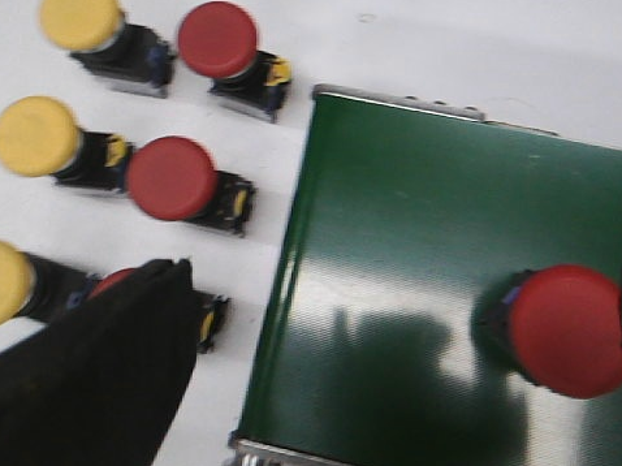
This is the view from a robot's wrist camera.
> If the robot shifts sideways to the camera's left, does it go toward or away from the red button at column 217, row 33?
Toward
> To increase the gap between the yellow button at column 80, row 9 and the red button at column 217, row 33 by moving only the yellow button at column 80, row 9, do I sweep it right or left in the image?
Left
